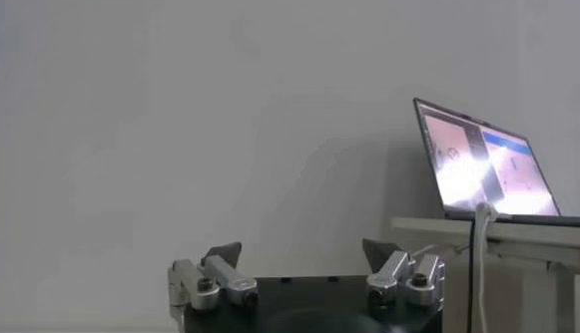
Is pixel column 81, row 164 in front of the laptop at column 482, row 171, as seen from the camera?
yes
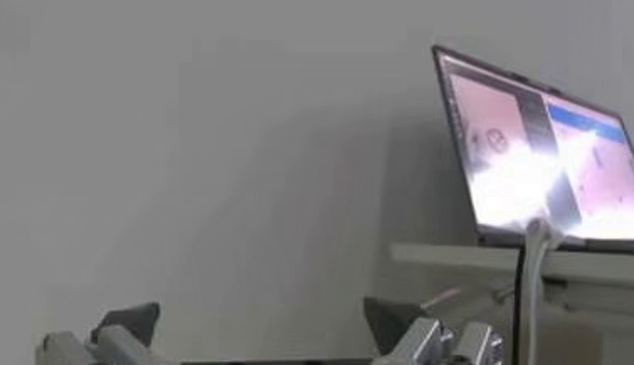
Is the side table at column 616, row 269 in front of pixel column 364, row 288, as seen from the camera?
yes
